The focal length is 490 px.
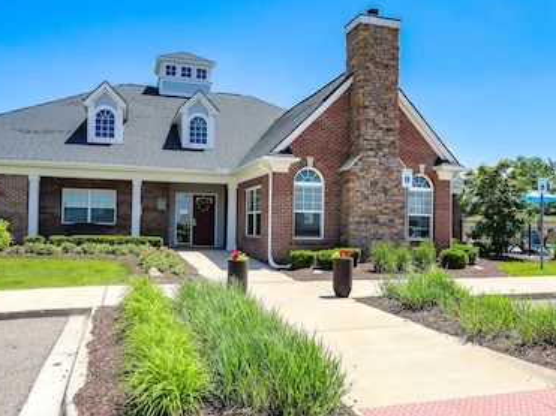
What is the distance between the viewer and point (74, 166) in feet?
57.3

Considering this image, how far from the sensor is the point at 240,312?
5564mm

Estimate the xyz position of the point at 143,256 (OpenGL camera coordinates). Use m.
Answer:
(-4.22, -1.52, -14.96)

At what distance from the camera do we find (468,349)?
6172 mm

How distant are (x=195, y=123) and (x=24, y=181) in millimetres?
7119

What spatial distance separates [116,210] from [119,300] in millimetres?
11213

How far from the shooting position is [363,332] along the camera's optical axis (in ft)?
22.9

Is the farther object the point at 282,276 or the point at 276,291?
the point at 282,276

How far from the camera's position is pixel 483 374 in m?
5.27

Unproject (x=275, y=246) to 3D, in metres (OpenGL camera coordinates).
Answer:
(-0.12, -1.17, -15.06)

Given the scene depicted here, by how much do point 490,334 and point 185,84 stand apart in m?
21.4

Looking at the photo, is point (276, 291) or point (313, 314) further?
point (276, 291)

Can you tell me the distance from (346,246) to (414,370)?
33.1 ft

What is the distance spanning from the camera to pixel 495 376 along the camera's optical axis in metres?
5.24

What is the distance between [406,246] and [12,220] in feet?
45.5

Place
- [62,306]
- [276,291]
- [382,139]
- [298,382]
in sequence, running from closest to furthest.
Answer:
[298,382] → [62,306] → [276,291] → [382,139]

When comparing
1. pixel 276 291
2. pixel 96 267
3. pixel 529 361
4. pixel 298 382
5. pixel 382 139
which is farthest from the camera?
pixel 382 139

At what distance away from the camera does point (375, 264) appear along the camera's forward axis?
14129mm

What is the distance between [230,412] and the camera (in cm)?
365

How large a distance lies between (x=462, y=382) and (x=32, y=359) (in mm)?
4820

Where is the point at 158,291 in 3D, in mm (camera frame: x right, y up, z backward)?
(-1880, -1297, -7498)

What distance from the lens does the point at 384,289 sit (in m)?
9.46

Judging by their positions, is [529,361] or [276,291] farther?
[276,291]
